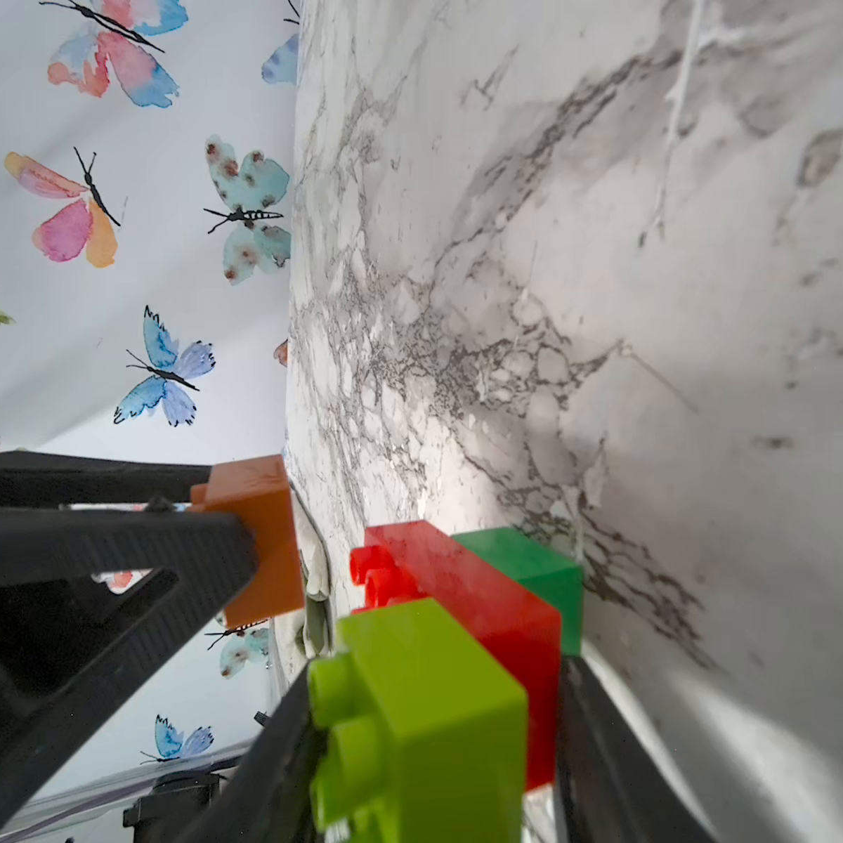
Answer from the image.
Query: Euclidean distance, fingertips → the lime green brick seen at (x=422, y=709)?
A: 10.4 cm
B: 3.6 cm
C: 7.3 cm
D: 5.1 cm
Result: B
